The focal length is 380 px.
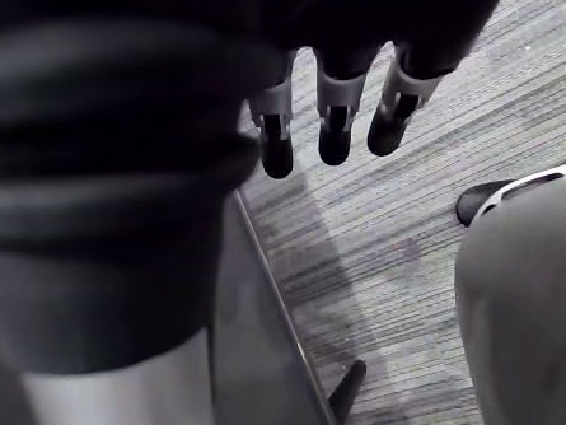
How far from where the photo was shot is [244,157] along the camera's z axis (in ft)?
0.21

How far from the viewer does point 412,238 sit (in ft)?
2.13

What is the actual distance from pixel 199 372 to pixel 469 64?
67.8 cm

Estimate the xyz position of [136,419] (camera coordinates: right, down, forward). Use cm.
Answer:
(-2.5, 3.5, 6.3)

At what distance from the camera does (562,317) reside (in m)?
0.13

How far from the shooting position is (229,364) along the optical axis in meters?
0.35

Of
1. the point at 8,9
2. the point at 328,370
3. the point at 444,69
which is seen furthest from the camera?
the point at 328,370

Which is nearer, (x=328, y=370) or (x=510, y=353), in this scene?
(x=510, y=353)

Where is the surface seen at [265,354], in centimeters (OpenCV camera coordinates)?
(-2.0, 15.0, 39.5)

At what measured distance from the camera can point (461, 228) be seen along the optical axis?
0.62m

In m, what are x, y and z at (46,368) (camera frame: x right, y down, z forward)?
(-0.038, 0.025, 0.060)

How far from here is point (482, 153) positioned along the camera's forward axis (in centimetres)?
60.9

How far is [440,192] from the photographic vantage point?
2.079ft

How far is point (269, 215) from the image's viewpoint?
0.76 m

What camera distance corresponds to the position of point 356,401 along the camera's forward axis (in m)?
0.68

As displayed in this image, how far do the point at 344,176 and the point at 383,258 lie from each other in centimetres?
16.3

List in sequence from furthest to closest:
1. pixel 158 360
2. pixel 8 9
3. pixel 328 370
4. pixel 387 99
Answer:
1. pixel 328 370
2. pixel 387 99
3. pixel 158 360
4. pixel 8 9

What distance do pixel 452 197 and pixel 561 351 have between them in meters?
0.53

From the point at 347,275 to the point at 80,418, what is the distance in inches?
25.83

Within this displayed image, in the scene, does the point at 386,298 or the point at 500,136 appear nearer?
the point at 500,136

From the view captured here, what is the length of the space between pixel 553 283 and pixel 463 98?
0.55m

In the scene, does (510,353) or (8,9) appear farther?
(510,353)
